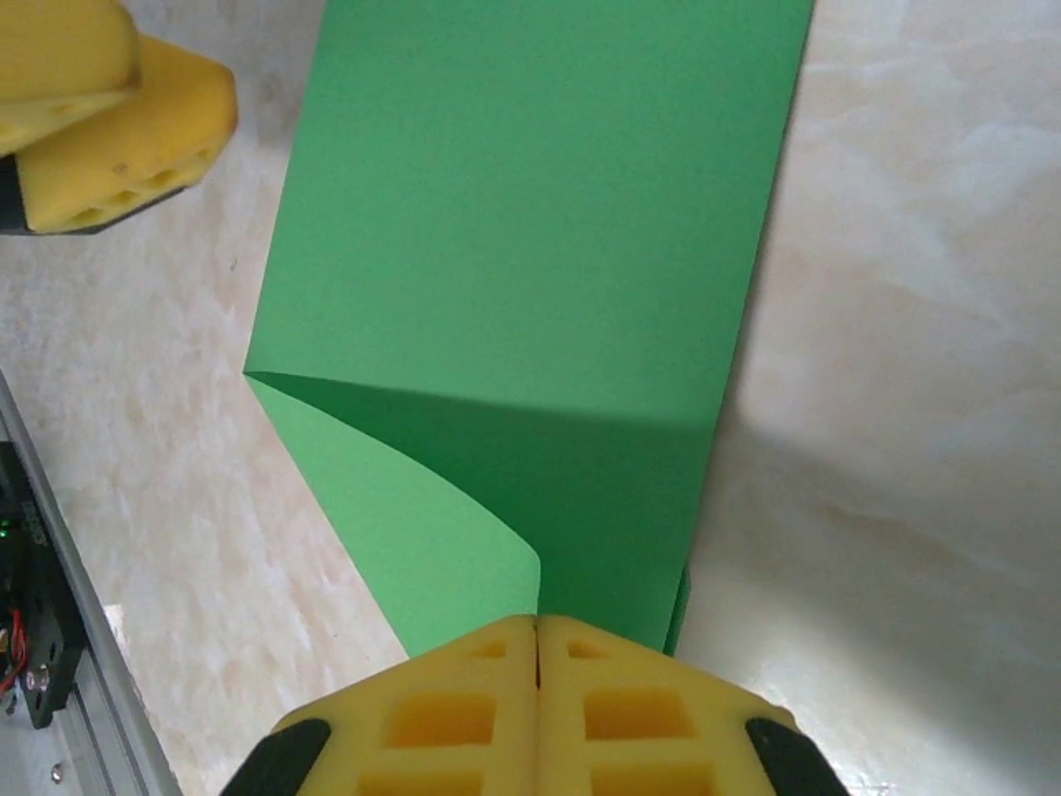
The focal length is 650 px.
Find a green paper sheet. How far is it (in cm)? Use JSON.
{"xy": [524, 203], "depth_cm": 13.5}
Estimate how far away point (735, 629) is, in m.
0.124
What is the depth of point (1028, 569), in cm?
9.7
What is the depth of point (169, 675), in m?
0.273
